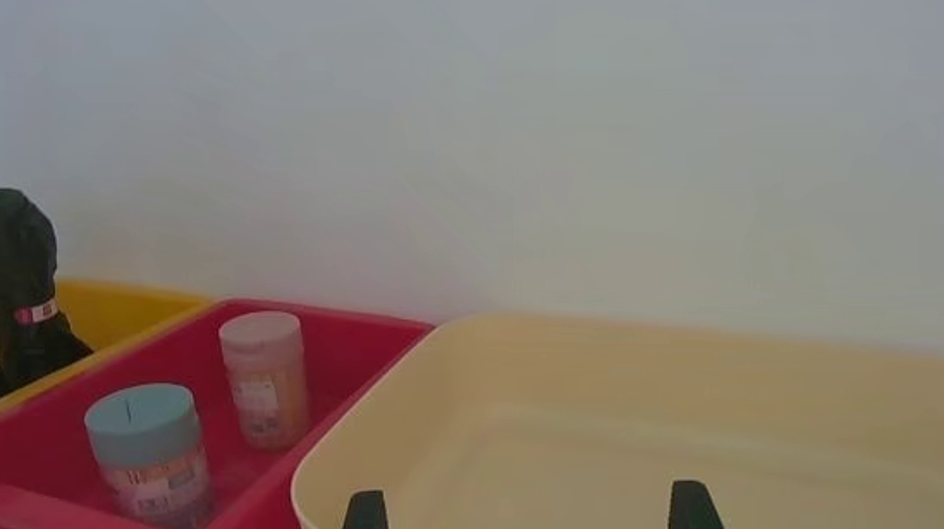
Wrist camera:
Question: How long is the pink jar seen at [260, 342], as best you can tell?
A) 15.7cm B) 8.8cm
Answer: B

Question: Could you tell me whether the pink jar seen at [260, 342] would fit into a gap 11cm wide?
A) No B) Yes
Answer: B

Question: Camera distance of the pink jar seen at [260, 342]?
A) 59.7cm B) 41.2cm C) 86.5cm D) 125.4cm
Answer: B

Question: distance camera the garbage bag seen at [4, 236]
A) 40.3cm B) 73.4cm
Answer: A

